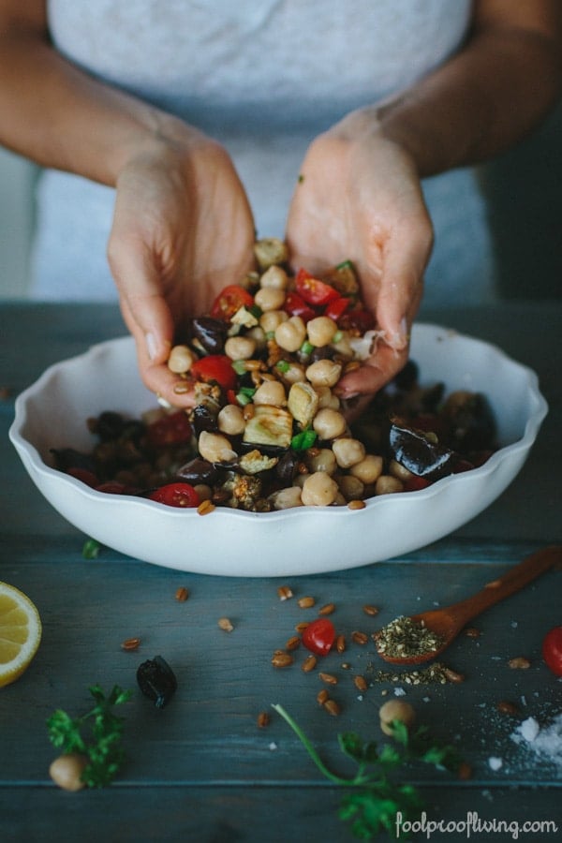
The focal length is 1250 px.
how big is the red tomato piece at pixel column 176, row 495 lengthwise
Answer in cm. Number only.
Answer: 2.8
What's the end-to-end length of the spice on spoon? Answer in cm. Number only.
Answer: 3.9
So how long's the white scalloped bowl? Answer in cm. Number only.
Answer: 28.3
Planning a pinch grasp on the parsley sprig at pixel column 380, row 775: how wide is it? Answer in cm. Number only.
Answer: 6.5
